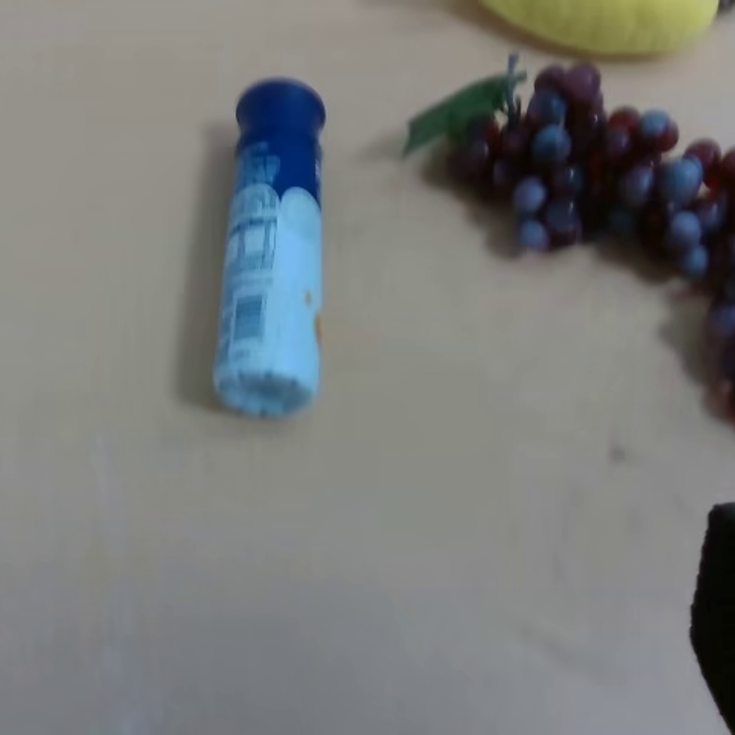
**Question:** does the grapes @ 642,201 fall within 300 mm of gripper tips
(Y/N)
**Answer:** N

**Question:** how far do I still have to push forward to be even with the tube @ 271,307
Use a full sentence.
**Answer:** Counting only the direction the gripper points, the tube @ 271,307 is ahead of the jaw tips by 303 mm.

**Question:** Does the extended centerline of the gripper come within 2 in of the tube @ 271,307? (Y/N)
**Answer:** N

